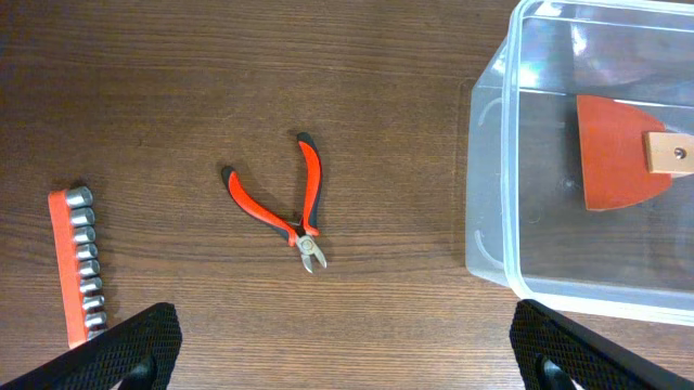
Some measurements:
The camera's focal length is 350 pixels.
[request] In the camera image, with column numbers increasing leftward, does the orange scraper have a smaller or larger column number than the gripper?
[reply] smaller
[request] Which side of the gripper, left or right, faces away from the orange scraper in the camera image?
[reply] left
